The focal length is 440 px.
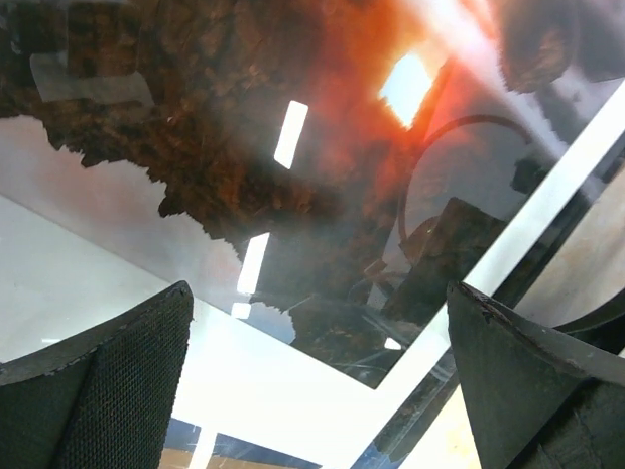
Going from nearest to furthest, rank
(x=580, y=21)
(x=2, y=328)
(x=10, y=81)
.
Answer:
(x=10, y=81)
(x=2, y=328)
(x=580, y=21)

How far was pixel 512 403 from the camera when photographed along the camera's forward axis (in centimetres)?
9.8

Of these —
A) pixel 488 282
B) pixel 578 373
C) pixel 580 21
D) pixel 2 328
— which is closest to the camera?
pixel 578 373

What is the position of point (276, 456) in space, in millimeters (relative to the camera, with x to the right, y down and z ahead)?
(-18, 110, 214)

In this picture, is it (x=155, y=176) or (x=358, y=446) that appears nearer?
(x=155, y=176)

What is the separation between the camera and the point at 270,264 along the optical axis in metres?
0.174

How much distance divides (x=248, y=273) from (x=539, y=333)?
4.19 inches

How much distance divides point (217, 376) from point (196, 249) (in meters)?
0.059

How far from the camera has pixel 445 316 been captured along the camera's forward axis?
0.747 feet

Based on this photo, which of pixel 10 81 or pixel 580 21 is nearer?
pixel 10 81

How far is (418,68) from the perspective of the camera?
169mm

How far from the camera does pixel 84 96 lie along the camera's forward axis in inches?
5.03

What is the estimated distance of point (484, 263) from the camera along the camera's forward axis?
0.226 metres

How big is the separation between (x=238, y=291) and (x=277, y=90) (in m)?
0.077

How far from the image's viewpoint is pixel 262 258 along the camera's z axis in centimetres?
17.1

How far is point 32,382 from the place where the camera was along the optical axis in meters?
0.067

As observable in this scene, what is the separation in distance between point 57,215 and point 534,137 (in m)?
0.203

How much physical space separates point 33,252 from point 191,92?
0.232 feet

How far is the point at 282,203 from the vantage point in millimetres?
166

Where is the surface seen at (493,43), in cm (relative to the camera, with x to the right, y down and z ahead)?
(7.5, -7.9, 17.8)

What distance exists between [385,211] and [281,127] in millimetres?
60

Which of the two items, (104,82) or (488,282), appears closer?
(104,82)

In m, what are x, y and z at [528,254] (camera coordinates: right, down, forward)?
(0.119, 0.011, 0.238)
